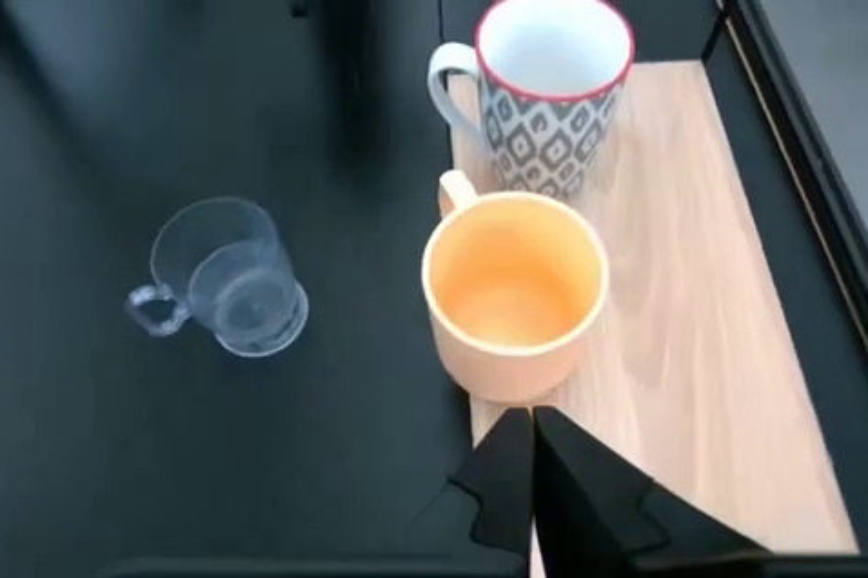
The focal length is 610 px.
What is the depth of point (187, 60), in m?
0.48
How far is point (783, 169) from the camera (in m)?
0.43
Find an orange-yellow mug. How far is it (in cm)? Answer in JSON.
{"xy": [514, 266], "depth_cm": 32.8}
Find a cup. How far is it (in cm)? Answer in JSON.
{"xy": [547, 62], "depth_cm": 32.7}
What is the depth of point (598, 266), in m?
0.28
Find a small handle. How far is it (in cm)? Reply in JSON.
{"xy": [147, 293], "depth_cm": 32.8}
